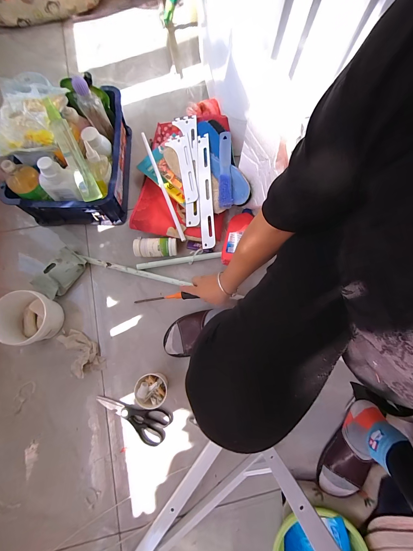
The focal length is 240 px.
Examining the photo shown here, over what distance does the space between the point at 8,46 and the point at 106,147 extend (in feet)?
2.172

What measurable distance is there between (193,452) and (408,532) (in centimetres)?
46.3

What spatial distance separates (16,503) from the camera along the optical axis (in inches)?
21.82

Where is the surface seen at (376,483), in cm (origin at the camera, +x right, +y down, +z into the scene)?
(39.2, 48.1, 55.5)

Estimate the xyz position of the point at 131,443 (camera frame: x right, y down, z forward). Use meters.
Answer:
(-0.184, 0.410, 0.587)

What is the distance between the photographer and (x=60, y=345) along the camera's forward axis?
24.05 inches

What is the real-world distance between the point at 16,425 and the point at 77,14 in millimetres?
1384

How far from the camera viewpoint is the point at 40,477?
0.567 meters

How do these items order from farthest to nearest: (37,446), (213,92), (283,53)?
(213,92) > (37,446) > (283,53)

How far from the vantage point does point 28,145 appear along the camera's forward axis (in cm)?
53.0

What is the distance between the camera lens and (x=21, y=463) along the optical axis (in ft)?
1.888

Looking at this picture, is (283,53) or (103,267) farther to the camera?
(103,267)

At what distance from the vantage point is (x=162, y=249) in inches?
26.13

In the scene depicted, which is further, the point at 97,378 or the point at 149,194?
the point at 149,194

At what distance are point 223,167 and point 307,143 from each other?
421mm

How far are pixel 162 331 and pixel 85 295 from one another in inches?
9.73

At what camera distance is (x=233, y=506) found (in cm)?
56.9

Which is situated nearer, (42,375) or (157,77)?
(42,375)

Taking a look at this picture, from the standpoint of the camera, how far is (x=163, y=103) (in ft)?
2.805

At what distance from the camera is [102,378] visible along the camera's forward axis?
624mm

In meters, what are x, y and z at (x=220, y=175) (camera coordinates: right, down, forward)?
(0.037, -0.264, 0.635)

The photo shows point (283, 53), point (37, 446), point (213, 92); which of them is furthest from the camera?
point (213, 92)

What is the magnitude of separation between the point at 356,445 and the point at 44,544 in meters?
0.727
